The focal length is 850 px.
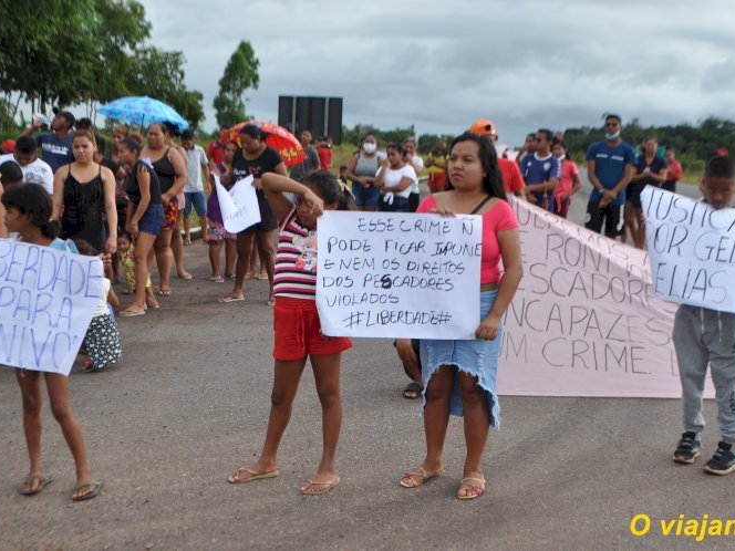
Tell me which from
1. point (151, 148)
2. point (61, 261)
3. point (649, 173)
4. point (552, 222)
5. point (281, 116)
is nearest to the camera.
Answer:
point (61, 261)

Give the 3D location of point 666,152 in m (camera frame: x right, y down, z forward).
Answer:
(6.39, -2.63, 17.99)

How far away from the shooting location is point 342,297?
4.18m

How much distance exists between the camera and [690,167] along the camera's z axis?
6732 centimetres

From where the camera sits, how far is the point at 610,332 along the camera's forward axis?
244 inches

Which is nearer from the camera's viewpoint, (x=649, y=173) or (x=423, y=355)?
(x=423, y=355)

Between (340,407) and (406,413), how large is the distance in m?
1.35

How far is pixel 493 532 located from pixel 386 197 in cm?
858

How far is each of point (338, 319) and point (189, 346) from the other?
3602mm

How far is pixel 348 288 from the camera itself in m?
4.20

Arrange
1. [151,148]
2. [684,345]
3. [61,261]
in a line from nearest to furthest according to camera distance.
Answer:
[61,261] → [684,345] → [151,148]

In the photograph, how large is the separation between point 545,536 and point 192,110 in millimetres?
49832

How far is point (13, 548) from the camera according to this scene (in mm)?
3610

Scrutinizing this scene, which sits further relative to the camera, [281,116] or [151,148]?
[281,116]

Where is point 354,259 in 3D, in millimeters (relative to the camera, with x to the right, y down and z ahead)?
(-63, -80, 4224)

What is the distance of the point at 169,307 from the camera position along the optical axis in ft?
30.0

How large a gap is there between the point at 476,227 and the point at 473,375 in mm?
726

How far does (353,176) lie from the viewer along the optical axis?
504 inches

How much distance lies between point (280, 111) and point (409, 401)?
14242 millimetres

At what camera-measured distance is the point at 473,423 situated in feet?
13.9

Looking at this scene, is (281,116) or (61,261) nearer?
(61,261)

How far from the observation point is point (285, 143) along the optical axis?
423 inches

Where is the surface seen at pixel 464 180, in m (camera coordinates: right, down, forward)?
(0.47, -0.46, 4.11)
